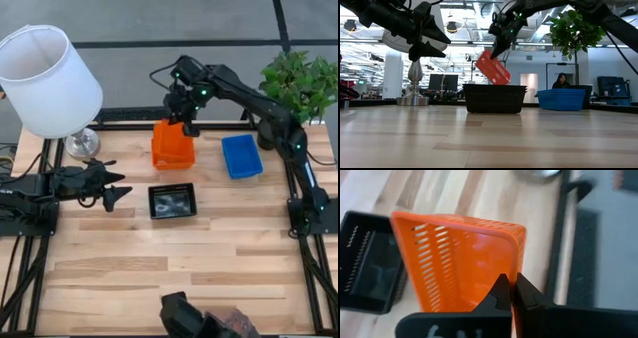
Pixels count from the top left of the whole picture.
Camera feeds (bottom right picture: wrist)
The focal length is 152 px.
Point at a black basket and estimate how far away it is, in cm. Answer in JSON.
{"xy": [368, 275], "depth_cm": 29.4}
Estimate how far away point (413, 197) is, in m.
0.352
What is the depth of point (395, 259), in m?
0.307
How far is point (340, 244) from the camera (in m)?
0.255
